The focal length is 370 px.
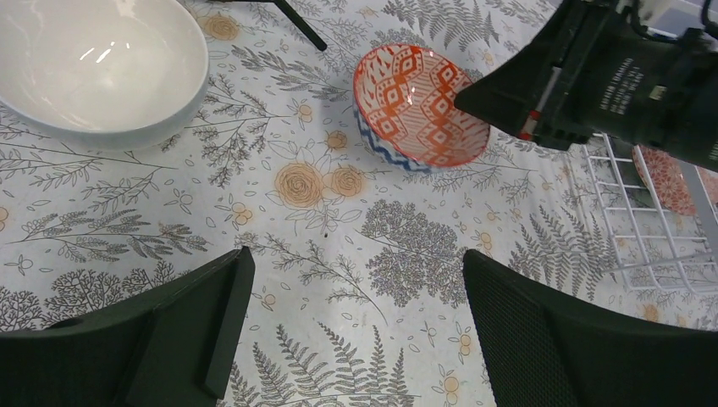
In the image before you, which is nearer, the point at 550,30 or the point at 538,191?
the point at 550,30

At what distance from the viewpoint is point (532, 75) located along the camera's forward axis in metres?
0.258

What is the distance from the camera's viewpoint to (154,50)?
256 millimetres

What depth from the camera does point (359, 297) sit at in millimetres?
283

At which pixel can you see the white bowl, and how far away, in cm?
(102, 68), 25.1 cm

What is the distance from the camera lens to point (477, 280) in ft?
0.427

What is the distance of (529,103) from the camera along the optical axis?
245 mm

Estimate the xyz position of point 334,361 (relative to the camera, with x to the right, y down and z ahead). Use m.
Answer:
(-0.019, 0.111, 0.261)

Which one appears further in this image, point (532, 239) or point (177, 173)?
point (532, 239)

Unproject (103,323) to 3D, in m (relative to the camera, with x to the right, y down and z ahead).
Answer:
(-0.050, 0.023, 0.070)

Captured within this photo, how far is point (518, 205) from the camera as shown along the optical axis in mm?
368

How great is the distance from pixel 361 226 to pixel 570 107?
0.172 meters

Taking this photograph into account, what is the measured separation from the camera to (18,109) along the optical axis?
18.7 cm

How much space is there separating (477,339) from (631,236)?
215 mm

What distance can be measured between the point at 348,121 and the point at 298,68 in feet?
0.222

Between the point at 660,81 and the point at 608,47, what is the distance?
3.8 cm

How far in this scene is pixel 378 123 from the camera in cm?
31.0

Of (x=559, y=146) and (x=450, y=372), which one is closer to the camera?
(x=559, y=146)
